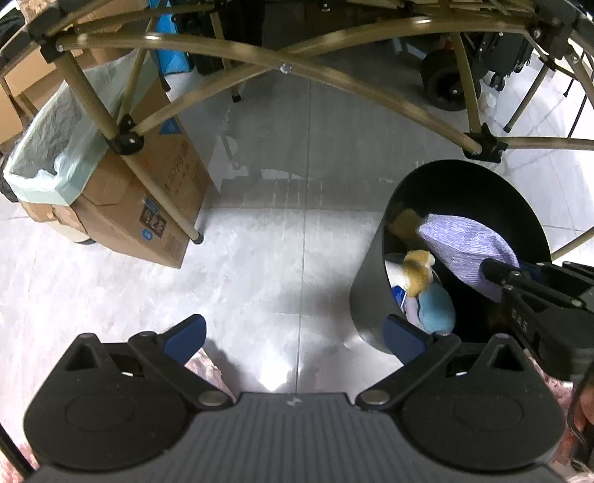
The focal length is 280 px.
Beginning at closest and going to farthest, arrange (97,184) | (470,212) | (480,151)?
(480,151)
(97,184)
(470,212)

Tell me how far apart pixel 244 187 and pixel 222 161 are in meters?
0.102

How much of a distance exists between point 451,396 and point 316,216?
1.708 ft

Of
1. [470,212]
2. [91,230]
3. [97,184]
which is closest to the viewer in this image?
[97,184]

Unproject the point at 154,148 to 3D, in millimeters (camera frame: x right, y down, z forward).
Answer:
(-219, -156, 372)

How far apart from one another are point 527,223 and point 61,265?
985 millimetres

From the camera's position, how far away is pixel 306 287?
20.27 inches

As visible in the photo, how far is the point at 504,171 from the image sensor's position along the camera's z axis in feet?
1.916

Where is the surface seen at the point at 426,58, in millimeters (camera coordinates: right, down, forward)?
(374, -542, 583)

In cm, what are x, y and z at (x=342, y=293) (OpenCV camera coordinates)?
(8.8, 8.3, 50.7)

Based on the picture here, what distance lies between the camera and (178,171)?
1.519 feet

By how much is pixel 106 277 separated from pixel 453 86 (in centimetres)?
101.7

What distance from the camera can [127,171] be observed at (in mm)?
321

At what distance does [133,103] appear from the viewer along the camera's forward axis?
284mm

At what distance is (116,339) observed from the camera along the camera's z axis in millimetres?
493

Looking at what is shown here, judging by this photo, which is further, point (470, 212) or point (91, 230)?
point (91, 230)

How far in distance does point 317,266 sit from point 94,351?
472mm

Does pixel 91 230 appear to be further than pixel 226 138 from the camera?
No

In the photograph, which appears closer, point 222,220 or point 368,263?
point 368,263

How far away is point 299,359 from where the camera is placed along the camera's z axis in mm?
471

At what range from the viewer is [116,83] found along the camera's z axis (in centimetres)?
25.2

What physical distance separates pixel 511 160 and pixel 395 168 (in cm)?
40.6

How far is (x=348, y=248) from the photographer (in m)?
0.537
